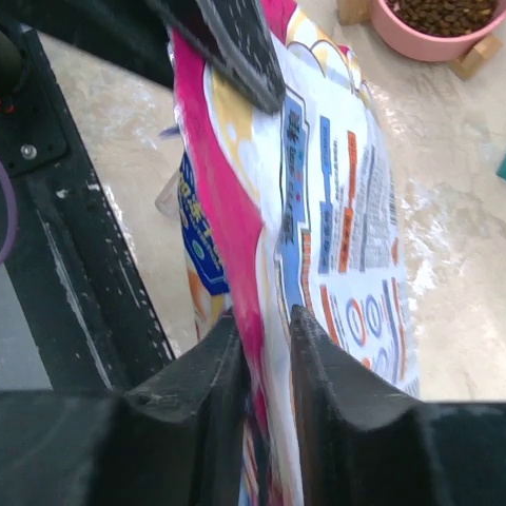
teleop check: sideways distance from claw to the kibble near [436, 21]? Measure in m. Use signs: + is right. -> 0.146
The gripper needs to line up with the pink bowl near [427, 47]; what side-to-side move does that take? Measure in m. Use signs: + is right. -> 0.138
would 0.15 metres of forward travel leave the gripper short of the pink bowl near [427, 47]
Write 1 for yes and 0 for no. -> 1
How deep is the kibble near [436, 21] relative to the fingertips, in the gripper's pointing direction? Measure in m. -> 0.341
